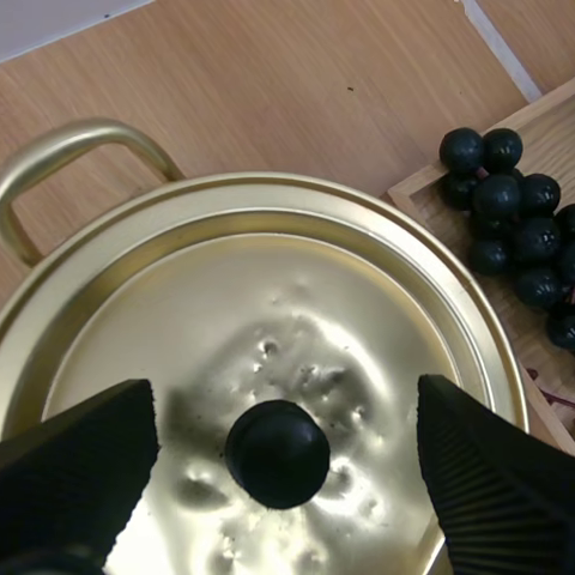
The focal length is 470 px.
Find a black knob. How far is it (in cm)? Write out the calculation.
Position in the image: (278, 453)
Edge pixels: (243, 489), (313, 419)
Span in the image = √((313 - 243)² + (489 - 419)²) = 99 px
Actual span ≈ 2.4 cm
Distance from the camera = focal length · actual span / span in the image = 470 · 2.4 / 99 = 11.4 cm
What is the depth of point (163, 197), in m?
0.14
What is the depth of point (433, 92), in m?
0.26
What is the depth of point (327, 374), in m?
0.15
